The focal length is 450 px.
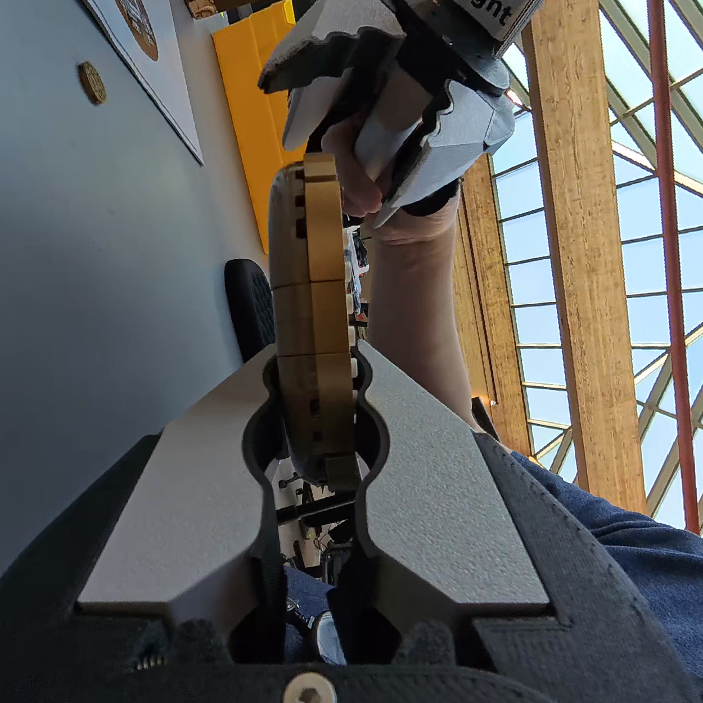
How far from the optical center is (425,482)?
0.082 metres

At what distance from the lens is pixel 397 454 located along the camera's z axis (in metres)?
0.089

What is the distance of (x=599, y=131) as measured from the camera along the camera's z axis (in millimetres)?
4438

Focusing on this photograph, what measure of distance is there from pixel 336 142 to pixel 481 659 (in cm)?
25.9

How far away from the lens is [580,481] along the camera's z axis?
190.01 inches

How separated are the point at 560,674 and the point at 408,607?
0.068 feet

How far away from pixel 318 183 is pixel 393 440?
6.0cm

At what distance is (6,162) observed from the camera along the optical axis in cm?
13.6

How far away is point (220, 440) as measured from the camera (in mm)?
90

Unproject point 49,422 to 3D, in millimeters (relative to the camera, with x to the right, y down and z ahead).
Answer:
(-88, 21, 125)

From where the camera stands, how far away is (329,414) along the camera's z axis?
0.337ft

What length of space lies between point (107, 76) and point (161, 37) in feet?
0.485

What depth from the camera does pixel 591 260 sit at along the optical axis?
4.566 metres

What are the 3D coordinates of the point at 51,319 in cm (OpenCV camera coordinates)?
(-9.4, -0.9, 13.7)

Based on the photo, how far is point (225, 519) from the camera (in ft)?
0.240

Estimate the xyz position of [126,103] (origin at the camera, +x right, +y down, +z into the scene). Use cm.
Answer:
(-12.0, -12.8, 24.3)
